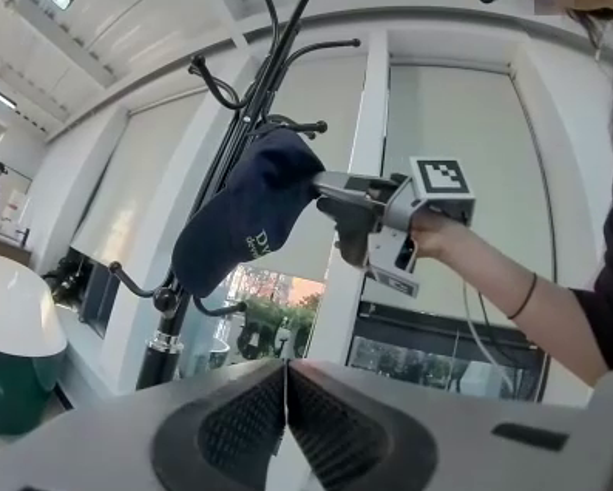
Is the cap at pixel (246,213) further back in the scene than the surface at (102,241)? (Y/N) N
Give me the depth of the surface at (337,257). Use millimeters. ~706 mm
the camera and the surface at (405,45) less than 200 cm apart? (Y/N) Y
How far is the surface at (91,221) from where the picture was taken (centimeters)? ~162.4 cm
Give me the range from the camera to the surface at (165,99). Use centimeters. ~180.5 cm
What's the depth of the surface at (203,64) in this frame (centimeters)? ~27.5 cm
